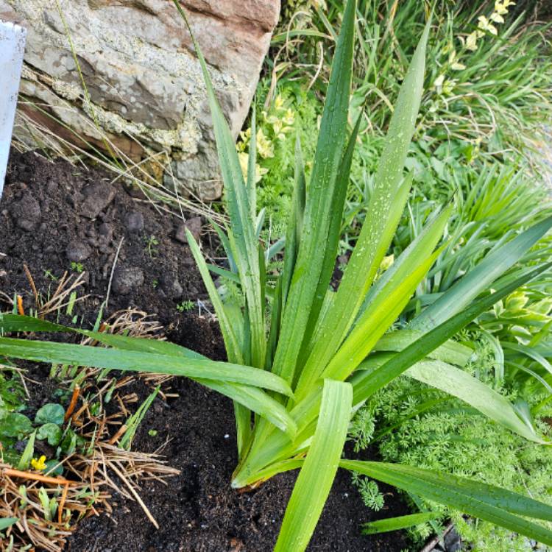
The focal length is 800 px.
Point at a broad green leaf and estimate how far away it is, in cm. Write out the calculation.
Pixel: (376, 215)
Edge pixels: (323, 365), (426, 26)
Size in the image = √((426 − 323)² + (365 − 26)²) = 354 px
Actual size ≈ 36.9 cm
Depth = focal length × actual size / size in the image = 800 × 36.9 / 354 = 83.4 cm
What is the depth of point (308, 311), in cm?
87.1
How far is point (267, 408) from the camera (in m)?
0.831
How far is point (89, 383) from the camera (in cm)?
93.8
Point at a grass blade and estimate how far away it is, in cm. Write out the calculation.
Pixel: (397, 522)
Edge pixels: (362, 530), (438, 514)
Size in the image = √((438 − 362)² + (530 − 514)²) = 78 px
Actual size ≈ 9.5 cm
Depth = focal length × actual size / size in the image = 800 × 9.5 / 78 = 97.4 cm
